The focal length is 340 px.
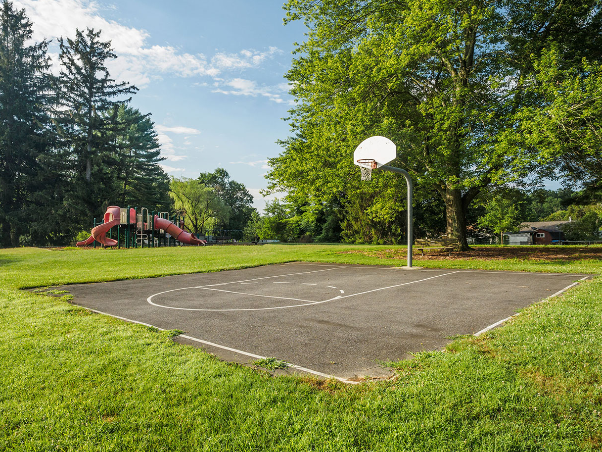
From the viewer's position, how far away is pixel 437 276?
1207cm

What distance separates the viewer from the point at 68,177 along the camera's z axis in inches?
1791

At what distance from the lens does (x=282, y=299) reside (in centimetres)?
820

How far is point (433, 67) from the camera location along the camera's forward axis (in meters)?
19.0

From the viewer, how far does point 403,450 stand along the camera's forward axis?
236cm

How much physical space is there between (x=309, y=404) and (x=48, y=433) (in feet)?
6.63

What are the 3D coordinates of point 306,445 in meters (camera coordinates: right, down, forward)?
(0.04, 1.54, 2.41)

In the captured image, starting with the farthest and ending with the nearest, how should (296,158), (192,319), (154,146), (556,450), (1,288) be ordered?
(154,146) → (296,158) → (1,288) → (192,319) → (556,450)

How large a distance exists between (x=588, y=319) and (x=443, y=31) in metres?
14.5

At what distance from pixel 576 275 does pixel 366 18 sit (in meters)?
16.1

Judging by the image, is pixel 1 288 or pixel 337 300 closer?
pixel 337 300

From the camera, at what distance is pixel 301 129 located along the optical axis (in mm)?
25189

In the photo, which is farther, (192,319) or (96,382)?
(192,319)

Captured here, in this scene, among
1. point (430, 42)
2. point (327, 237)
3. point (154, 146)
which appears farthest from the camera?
point (154, 146)

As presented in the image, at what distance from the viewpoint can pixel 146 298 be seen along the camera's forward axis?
8.57 meters

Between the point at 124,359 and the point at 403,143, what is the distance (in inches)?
599

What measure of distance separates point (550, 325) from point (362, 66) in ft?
50.9

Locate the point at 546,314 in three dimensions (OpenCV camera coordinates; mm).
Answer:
(4110, 1476, 5787)

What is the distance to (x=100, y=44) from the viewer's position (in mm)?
46344

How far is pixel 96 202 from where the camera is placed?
141 feet

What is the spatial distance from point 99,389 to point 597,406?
4.38m

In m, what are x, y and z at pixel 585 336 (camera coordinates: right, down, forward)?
(3.67, 1.43, 4.46)

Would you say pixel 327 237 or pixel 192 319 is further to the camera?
pixel 327 237
